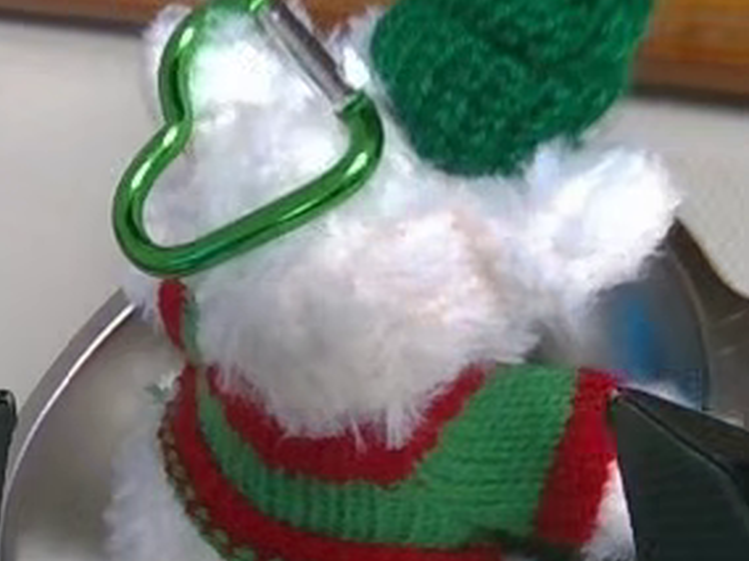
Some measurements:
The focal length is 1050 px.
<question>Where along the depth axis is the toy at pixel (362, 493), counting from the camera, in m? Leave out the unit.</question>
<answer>0.157</answer>
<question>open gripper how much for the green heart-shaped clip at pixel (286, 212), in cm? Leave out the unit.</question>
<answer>3.8</answer>
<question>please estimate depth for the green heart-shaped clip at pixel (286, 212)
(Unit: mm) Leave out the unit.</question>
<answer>135</answer>
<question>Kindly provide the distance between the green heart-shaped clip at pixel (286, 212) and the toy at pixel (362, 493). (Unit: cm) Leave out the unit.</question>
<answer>4.6</answer>
